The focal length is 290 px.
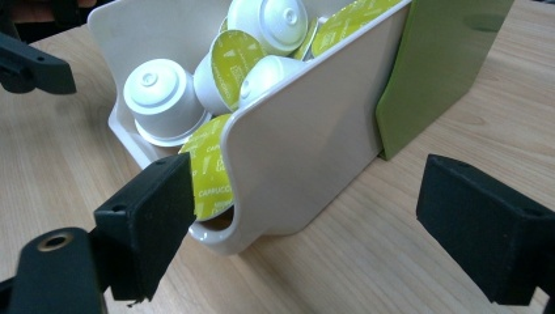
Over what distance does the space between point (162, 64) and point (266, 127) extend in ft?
0.33

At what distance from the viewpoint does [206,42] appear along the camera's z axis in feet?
0.67

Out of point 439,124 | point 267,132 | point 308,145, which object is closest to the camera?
point 267,132

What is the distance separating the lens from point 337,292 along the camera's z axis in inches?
6.03

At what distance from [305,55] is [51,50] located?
16.03 inches

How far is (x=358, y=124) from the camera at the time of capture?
14.9 centimetres

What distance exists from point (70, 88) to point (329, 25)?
15.4 centimetres

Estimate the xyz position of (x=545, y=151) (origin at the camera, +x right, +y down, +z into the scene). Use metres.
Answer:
(0.189, -0.004, 0.199)

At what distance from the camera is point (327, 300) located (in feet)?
0.50

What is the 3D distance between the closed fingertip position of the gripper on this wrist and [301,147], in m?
0.01

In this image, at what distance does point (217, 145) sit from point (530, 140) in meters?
0.23

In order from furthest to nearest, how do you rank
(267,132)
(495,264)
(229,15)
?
(229,15)
(267,132)
(495,264)

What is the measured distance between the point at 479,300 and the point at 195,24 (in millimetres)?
232

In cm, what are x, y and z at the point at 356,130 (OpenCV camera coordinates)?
(4.2, -1.4, 15.1)

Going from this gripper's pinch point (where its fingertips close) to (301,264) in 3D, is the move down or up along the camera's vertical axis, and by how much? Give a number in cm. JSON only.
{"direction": "down", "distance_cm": 5.6}

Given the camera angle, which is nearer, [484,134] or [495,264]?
[495,264]

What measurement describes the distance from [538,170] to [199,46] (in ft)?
0.81

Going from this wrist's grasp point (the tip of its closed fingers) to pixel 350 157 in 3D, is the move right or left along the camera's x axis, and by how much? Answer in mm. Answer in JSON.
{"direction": "right", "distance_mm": 34}

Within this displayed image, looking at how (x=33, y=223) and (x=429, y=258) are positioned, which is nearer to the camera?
(x=429, y=258)

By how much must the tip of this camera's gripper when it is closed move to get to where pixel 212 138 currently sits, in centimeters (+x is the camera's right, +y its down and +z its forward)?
(-3.9, -1.5, 2.2)

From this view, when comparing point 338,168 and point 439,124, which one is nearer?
point 338,168

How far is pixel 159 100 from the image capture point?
156mm

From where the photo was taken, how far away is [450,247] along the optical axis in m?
0.08

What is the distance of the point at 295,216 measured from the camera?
15.8 centimetres

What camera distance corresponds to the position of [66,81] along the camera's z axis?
15.8 centimetres

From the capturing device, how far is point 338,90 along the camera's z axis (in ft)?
0.38

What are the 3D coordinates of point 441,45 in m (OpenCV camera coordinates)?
(0.091, -0.062, 0.156)
